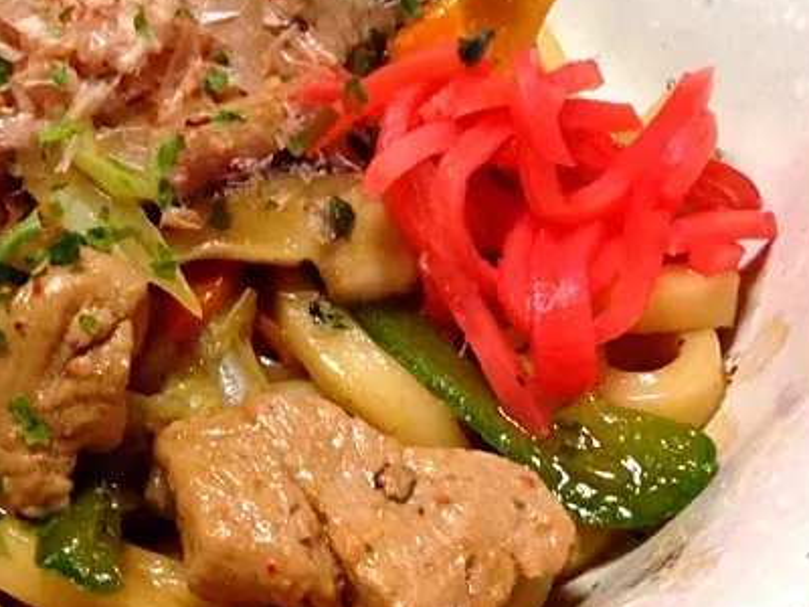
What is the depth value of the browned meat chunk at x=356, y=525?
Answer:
31.9 cm
